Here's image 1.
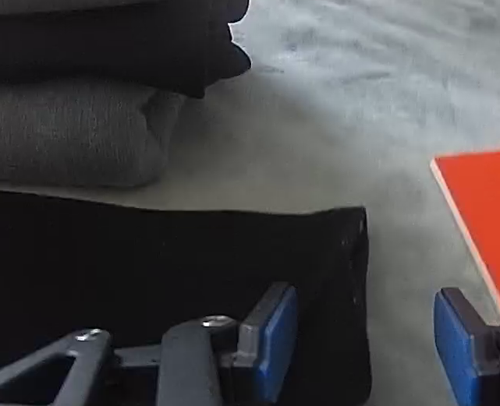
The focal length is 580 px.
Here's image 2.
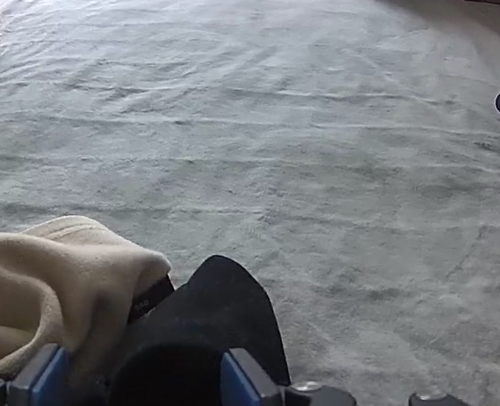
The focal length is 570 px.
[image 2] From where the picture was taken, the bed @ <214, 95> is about 479mm away.
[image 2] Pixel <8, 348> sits 200mm from the camera.
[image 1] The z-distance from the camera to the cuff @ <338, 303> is 169mm.
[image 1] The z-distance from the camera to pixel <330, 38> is 314mm.
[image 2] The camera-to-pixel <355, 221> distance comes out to 350mm.
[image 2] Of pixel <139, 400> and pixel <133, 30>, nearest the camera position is pixel <139, 400>.
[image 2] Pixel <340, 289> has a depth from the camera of 296mm.
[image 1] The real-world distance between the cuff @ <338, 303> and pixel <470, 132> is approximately 130mm.
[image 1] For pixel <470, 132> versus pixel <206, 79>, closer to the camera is pixel <206, 79>.
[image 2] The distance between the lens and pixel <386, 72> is 546mm.
